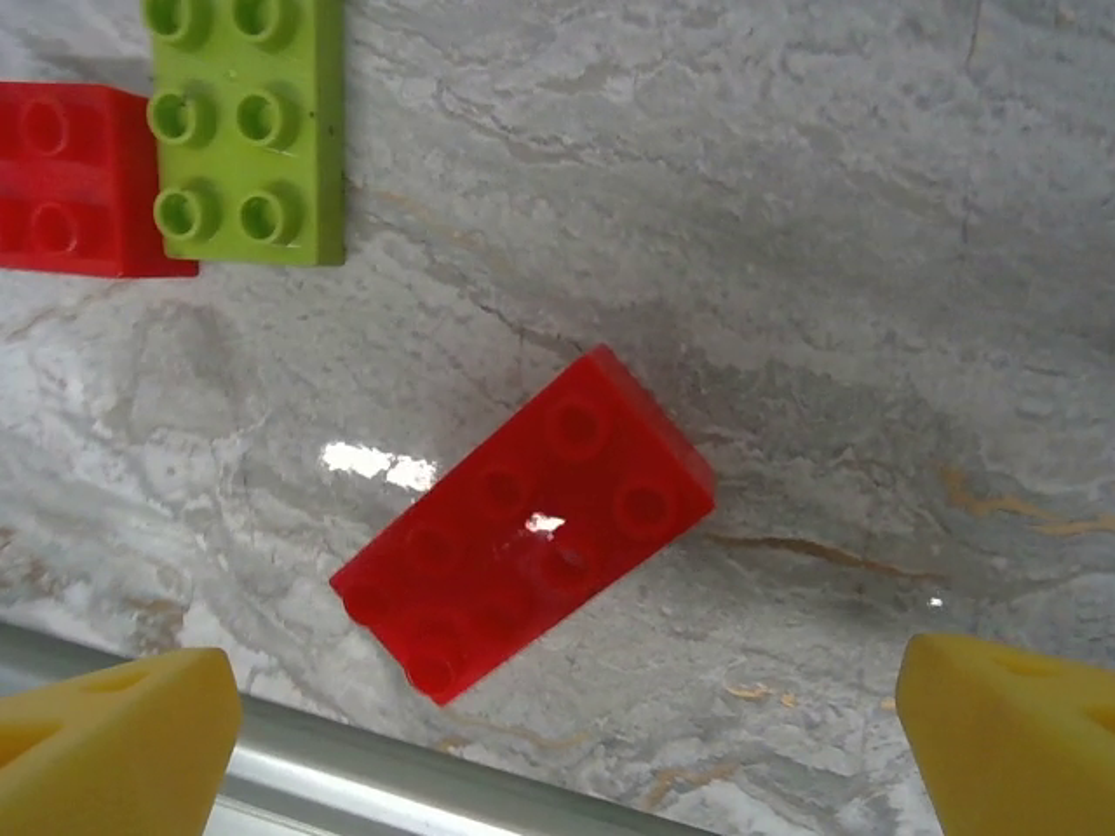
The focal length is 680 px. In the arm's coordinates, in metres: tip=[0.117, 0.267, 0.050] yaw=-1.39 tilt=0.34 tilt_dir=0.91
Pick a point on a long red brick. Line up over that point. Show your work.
Long red brick: pixel (523, 539)
Spot straight below the gripper: (594, 611)
Offset right in the picture ≈ -0.012 m
Offset up in the picture ≈ 0.012 m
Picture right, in the arm's axes = (cos(yaw), sin(yaw)) = (cos(-1.39), sin(-1.39)) = (0.180, -0.984)
Picture up, in the arm's axes = (-sin(yaw), cos(yaw)) = (0.984, 0.180)
Move = offset right · picture right + offset up · picture up = -0.012 · (0.180, -0.984) + 0.012 · (0.984, 0.180) = (0.010, 0.014) m
Target = tip + move = (0.117, 0.267) + (0.010, 0.014) = (0.127, 0.281) m
Distance to move = √(0.010² + 0.014²) = 0.017 m
Lined up to begin with (within 0.02 m)? 0.017 < 0.02, so yes
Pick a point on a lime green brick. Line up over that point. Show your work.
Lime green brick: pixel (244, 133)
Spot straight below the gripper: (594, 611)
Offset right in the picture ≈ -0.060 m
Offset up in the picture ≈ 0.080 m
Picture right, in the arm's axes = (cos(yaw), sin(yaw)) = (cos(-1.39), sin(-1.39)) = (0.180, -0.984)
Picture up, in the arm's axes = (-sin(yaw), cos(yaw)) = (0.984, 0.180)
Move = offset right · picture right + offset up · picture up = -0.060 · (0.180, -0.984) + 0.080 · (0.984, 0.180) = (0.068, 0.073) m
Target = tip + move = (0.117, 0.267) + (0.068, 0.073) = (0.185, 0.340) m
Distance to move = √(0.068² + 0.073²) = 0.100 m
Lined up to begin with (within 0.02 m)? 0.100 ≥ 0.02, so no
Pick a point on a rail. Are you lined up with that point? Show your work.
Rail: pixel (384, 775)
Spot straight below the gripper: (594, 611)
Offset right in the picture ≈ -0.054 m
Offset up in the picture ≈ -0.057 m
Picture right, in the arm's axes = (cos(yaw), sin(yaw)) = (cos(-1.39), sin(-1.39)) = (0.180, -0.984)
Picture up, in the arm's axes = (-sin(yaw), cos(yaw)) = (0.984, 0.180)
Move = offset right · picture right + offset up · picture up = -0.054 · (0.180, -0.984) + (-0.057) · (0.984, 0.180) = (-0.066, 0.043) m
Target = tip + move = (0.117, 0.267) + (-0.066, 0.043) = (0.051, 0.310) m
Distance to move = √((-0.066)² + 0.043²) = 0.079 m
Lined up (within 0.02 m)? 0.079 ≥ 0.02, so no
